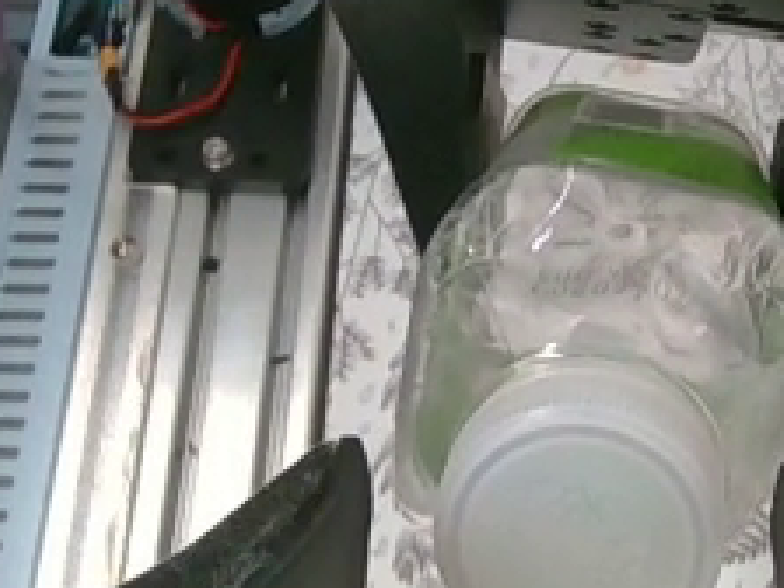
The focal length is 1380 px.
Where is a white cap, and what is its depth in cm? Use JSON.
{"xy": [582, 495], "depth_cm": 14.7}
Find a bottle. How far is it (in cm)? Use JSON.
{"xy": [614, 330], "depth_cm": 17.0}
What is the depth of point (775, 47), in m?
0.589
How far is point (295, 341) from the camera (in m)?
0.515
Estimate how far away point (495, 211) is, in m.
0.184
